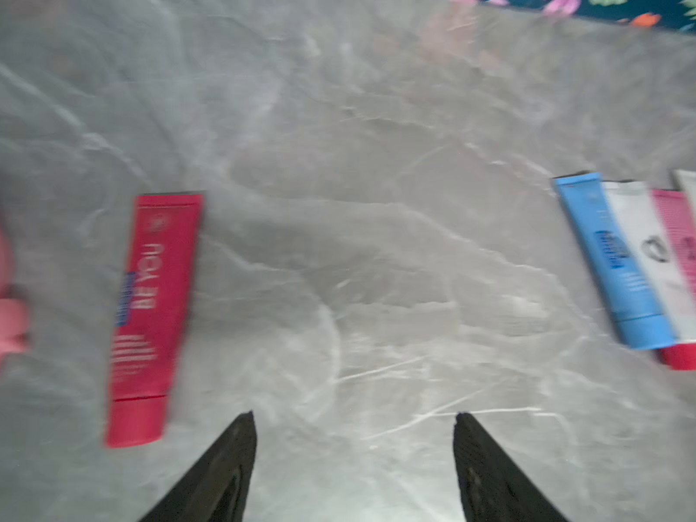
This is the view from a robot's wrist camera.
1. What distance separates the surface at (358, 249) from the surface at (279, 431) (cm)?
I get 13.0 centimetres.
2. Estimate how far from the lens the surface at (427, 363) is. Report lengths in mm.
About 213 millimetres.
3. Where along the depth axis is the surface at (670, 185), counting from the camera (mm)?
It's 280 millimetres away.
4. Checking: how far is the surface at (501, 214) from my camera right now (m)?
Roughly 0.251 metres from the viewpoint.
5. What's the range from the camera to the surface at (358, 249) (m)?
I'd say 0.229 metres.
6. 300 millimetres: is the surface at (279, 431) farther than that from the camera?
no
